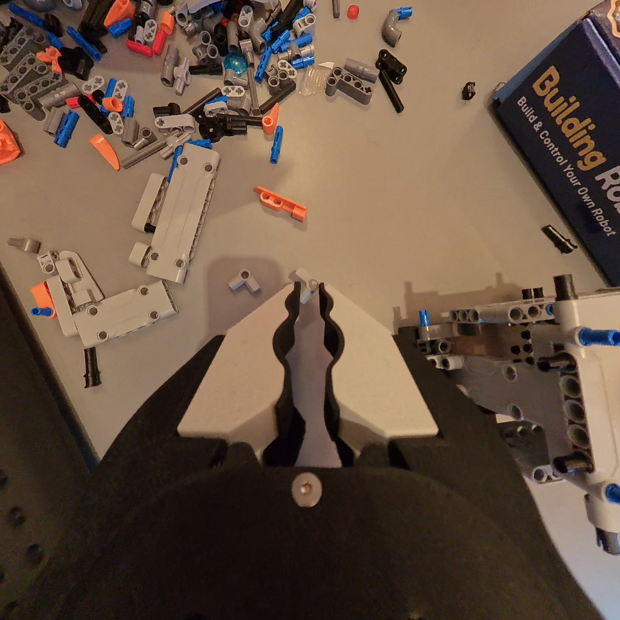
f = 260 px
- Need depth of the spot at pixel (308, 414) from the camera. Measure in mm.
- 171 mm
- Quick one: depth of the spot at pixel (441, 271) (mm)?
- 182 mm
- Please report the distance between the lens and the spot at pixel (376, 255). Measure in mm.
- 180 mm
- Report the depth value at the spot at pixel (301, 48). Measure in mm.
- 181 mm
- What's the distance from my viewpoint to the spot at pixel (121, 65) (mm)?
- 175 mm
- In terms of distance from the camera, does the spot at pixel (433, 11) exceed the spot at pixel (587, 345)? True or false?
- True
